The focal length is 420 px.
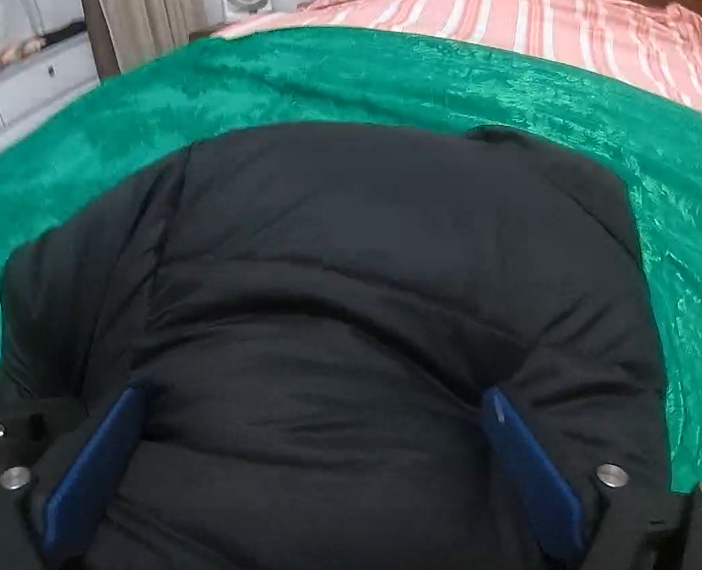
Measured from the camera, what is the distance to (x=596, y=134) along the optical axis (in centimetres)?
44.9

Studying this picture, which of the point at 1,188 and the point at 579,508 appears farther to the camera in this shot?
the point at 1,188

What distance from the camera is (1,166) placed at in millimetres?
452

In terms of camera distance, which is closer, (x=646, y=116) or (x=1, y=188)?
(x=1, y=188)

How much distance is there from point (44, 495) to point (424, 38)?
957 mm

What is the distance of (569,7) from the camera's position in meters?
0.936

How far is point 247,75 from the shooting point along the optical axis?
583mm

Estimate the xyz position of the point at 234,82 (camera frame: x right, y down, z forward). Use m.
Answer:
(-0.176, -0.315, 0.572)

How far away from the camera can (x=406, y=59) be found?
643 mm

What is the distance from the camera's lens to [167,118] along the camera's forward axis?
487 millimetres

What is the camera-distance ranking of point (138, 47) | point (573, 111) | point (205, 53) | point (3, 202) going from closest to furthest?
point (3, 202)
point (573, 111)
point (205, 53)
point (138, 47)

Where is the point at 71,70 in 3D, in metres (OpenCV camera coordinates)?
(-1.227, -0.957, 1.353)

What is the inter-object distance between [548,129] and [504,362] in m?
0.435

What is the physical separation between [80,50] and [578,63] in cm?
195.1

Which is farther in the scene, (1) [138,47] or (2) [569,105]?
(1) [138,47]

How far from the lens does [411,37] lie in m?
0.791

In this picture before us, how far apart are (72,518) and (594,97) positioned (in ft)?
2.587

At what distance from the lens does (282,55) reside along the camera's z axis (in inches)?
25.51

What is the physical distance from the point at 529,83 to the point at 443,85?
175 millimetres

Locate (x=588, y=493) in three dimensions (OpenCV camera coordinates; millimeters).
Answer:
(50, 43, 68)

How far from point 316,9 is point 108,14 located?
1060mm

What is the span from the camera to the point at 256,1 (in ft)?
5.071

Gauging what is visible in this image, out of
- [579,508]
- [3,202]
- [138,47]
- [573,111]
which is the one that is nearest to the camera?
[579,508]
